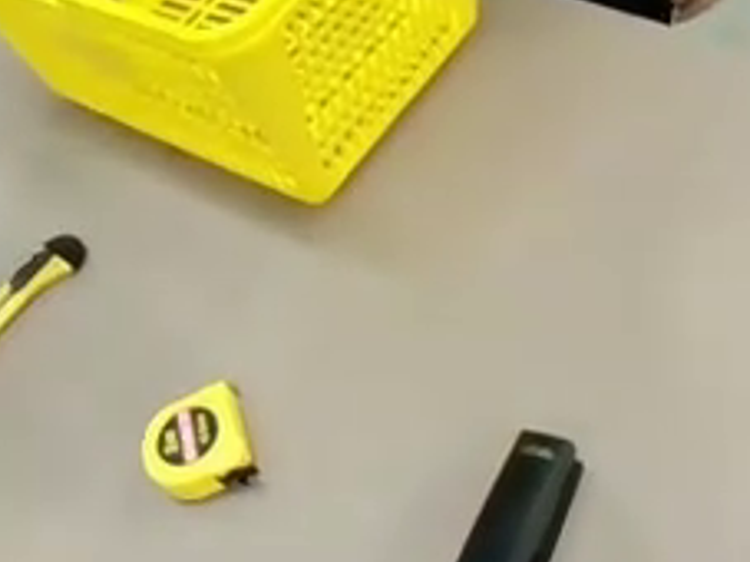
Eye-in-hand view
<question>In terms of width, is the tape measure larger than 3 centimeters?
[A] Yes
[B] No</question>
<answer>[A]</answer>
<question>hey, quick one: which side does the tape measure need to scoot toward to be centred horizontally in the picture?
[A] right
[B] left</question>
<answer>[A]</answer>
